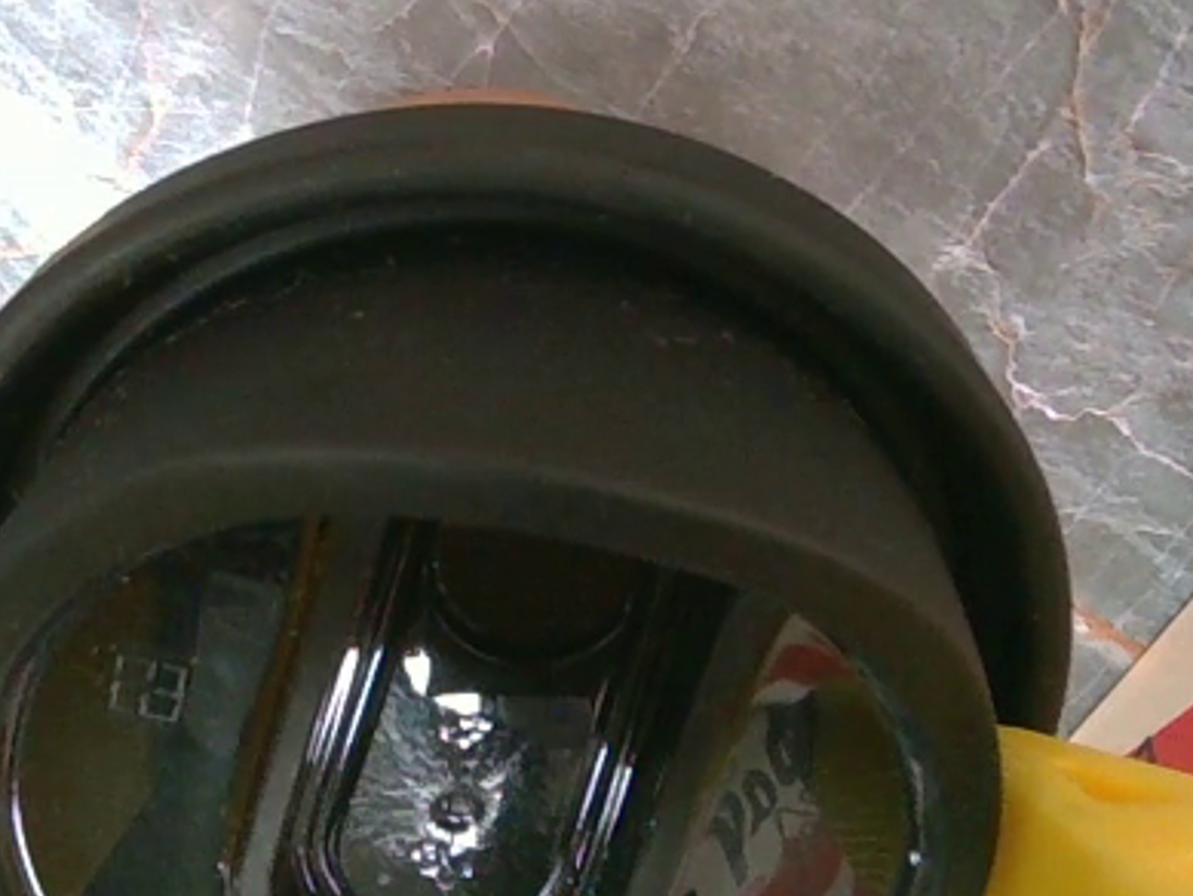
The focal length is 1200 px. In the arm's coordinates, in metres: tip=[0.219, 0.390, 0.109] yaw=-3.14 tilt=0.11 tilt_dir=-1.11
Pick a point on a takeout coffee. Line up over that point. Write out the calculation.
Takeout coffee: pixel (476, 618)
Where the gripper would land: (465, 778)
Offset right in the picture ≈ 0.001 m
Offset up in the picture ≈ 0.019 m
Picture right, in the arm's axes = (cos(yaw), sin(yaw)) = (cos(-3.14), sin(-3.14)) = (-1.000, -0.002)
Picture up, in the arm's axes = (-sin(yaw), cos(yaw)) = (0.002, -1.000)
Move = offset right × picture right + offset up × picture up = 0.001 × (-1.000, -0.002) + 0.019 × (0.002, -1.000) = (-0.001, -0.019) m
New position = tip + move = (0.219, 0.390) + (-0.001, -0.019) = (0.218, 0.371) m
Length of the move = √((-0.001)² + (-0.019)²) = 0.019 m
Lined up before the move (within 0.02 m)? 0.019 < 0.02, so yes
